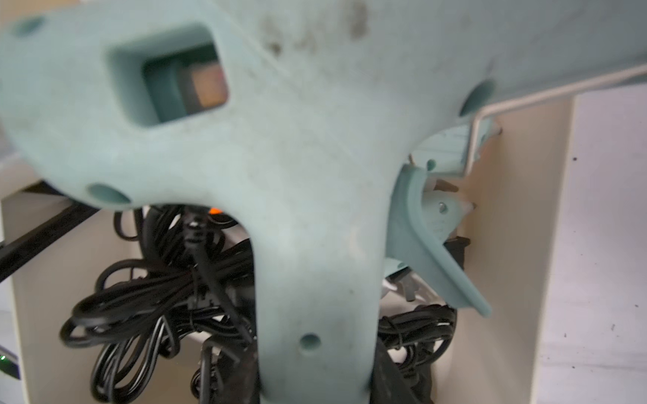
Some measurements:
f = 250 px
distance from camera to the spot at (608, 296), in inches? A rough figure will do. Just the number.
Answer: 7
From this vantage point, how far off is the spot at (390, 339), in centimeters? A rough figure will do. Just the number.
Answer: 16
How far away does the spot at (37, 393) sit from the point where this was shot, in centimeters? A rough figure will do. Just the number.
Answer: 14
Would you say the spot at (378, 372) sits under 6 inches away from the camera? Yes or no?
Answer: yes
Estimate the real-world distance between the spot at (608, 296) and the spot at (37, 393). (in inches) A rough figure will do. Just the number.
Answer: 15
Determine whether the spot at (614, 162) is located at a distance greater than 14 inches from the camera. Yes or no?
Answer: no
